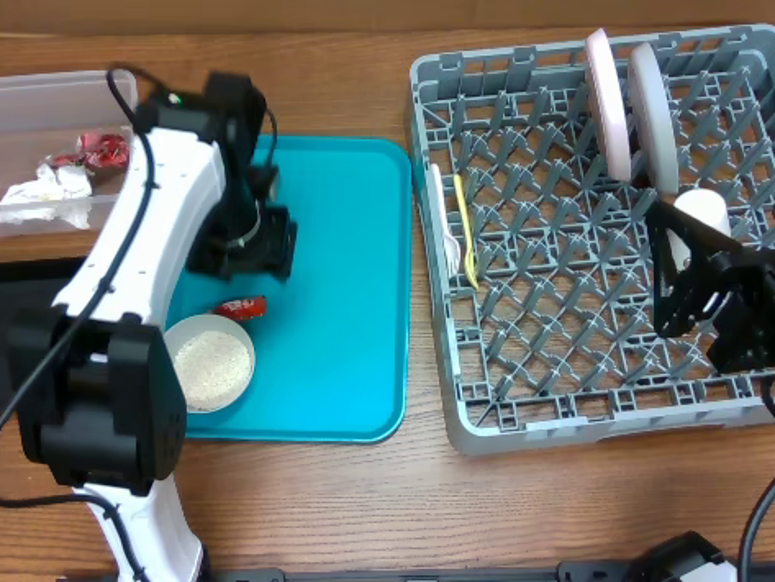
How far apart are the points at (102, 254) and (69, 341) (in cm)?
6.1
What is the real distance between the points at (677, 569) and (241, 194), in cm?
52.2
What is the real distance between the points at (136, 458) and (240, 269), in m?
0.297
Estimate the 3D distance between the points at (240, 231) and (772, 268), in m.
0.478
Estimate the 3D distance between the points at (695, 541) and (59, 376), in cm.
57.8
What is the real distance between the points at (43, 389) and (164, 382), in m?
0.073
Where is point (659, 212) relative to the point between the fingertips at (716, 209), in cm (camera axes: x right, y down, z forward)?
-4.6, 0.5, -2.7
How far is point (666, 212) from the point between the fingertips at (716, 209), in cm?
5.4
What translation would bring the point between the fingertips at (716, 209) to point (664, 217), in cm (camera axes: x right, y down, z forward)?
-4.5, 0.8, -3.3
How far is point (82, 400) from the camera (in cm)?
49.8
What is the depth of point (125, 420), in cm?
47.3
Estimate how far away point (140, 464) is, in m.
0.488
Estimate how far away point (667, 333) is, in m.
0.417
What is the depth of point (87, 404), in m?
0.496
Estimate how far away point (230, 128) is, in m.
0.600
